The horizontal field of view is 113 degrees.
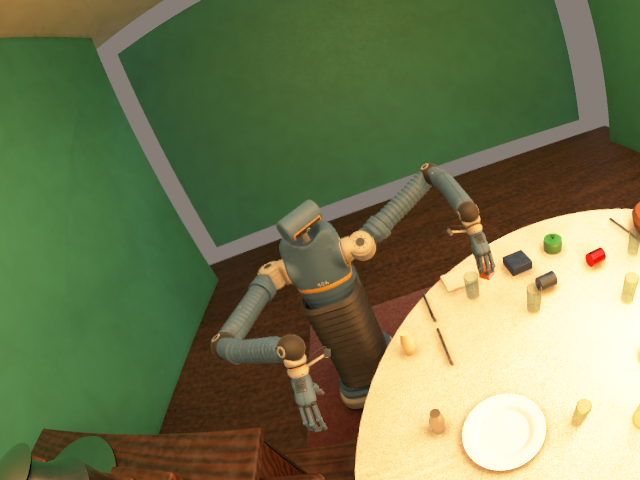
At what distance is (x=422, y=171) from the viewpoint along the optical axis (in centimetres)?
157.9

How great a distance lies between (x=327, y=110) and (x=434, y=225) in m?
2.353

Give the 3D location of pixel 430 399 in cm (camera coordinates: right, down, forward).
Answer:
(42.6, 61.4, 109.8)

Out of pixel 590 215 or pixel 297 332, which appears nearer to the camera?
pixel 590 215

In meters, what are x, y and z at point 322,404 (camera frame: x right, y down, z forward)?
(0.018, 1.169, 2.106)

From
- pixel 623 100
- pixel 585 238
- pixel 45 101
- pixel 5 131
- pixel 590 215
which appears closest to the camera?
pixel 585 238

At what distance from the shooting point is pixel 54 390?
155.0 cm

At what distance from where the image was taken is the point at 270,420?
214.3 centimetres

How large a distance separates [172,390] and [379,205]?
3.515 meters

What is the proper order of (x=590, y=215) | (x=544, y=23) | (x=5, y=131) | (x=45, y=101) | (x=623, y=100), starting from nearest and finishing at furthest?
(x=590, y=215) < (x=5, y=131) < (x=45, y=101) < (x=623, y=100) < (x=544, y=23)

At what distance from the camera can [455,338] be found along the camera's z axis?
129.5cm

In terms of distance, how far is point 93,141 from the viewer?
106.68 inches

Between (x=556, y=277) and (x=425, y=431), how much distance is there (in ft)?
2.990

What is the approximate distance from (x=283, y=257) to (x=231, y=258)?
3570 mm

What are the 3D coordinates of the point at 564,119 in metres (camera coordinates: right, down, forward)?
(4.426, -2.181, 4.428)

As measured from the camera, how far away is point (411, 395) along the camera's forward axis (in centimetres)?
115.0

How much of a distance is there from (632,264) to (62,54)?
196.07 inches

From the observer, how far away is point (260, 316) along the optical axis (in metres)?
3.351

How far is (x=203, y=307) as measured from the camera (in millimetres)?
3879

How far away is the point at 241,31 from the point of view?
155.65 inches

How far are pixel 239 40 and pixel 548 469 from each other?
17.373 feet

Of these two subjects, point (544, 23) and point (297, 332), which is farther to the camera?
point (544, 23)
